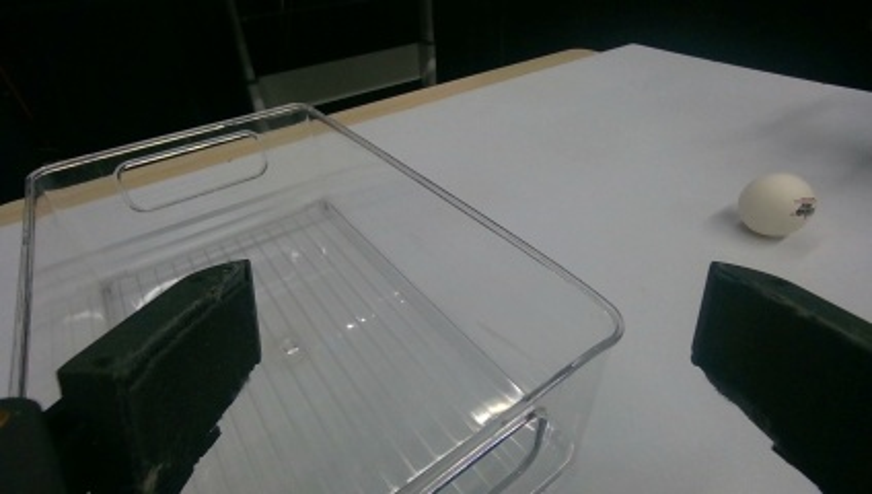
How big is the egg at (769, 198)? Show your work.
Physical size ≈ 3.9 cm
Opposite edges: (753, 181), (799, 228)
Size in the image = √((799 − 753)² + (228 − 181)²) = 66 px
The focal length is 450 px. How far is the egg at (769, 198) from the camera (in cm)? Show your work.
Distance = focal length × physical size ÷ size in the image = 450 × 3.9 ÷ 66 = 26.6 cm
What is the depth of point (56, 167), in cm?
24.5
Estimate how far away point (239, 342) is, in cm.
7.8
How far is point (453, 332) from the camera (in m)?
0.24
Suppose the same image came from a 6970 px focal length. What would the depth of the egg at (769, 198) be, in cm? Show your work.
Distance = focal length × physical size ÷ size in the image = 6970 × 3.9 ÷ 66 = 411.9 cm
